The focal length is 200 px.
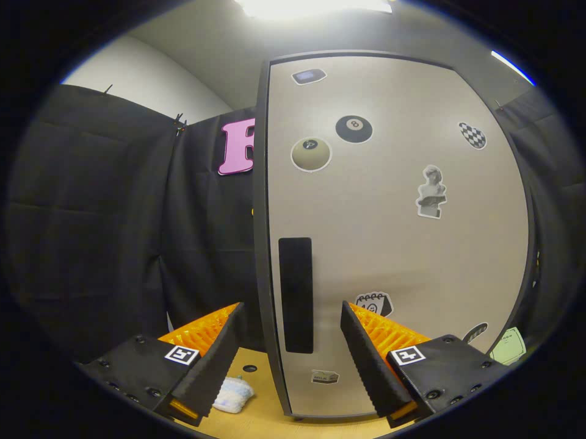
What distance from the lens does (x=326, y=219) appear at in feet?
0.650

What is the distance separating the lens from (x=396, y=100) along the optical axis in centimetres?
18.5

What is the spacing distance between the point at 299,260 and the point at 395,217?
11.1 centimetres

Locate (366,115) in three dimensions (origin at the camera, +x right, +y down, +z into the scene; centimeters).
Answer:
(9.1, -14.7, 19.5)

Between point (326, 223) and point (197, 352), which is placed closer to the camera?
point (197, 352)

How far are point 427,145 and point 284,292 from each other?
0.254m

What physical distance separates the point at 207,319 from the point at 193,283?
695 millimetres

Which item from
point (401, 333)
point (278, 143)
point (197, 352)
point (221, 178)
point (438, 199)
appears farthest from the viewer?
point (221, 178)

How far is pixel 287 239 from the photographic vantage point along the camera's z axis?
0.199 metres

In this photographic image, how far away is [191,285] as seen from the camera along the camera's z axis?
2.176ft

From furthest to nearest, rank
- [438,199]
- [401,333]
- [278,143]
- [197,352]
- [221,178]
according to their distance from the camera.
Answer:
[221,178] > [278,143] > [438,199] > [401,333] > [197,352]

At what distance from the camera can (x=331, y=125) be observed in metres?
0.206

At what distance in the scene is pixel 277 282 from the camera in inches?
7.74

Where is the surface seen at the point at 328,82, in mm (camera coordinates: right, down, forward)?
(51, -233, 215)

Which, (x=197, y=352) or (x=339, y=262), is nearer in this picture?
(x=197, y=352)

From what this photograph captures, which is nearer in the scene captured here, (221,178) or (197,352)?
(197,352)

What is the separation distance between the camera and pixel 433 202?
16.8 centimetres

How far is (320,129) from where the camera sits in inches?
8.27

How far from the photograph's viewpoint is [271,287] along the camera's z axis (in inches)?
7.78

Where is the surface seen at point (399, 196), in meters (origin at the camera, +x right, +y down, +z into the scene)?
(0.112, -0.028, 0.179)

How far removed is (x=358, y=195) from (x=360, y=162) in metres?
0.043

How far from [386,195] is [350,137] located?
87 mm

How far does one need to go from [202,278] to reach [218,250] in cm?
15.0
